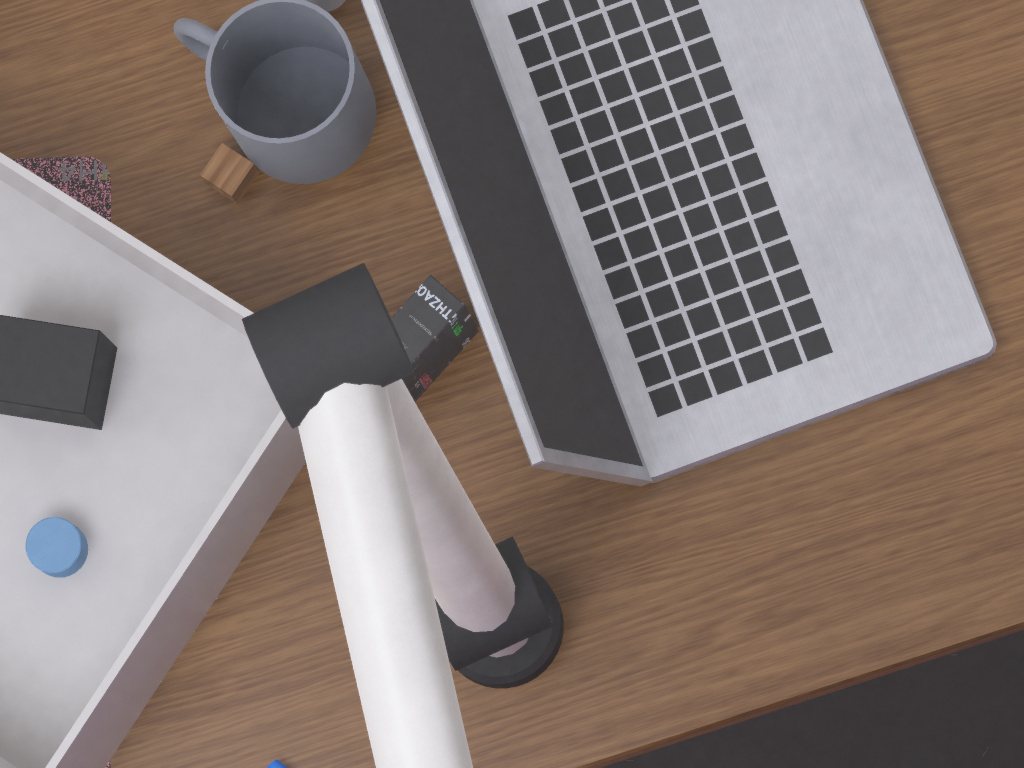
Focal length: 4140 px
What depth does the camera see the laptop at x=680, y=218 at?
2.47 meters.
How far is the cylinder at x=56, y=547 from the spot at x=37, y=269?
0.18 meters.
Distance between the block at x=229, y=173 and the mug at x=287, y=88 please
0.07 meters.
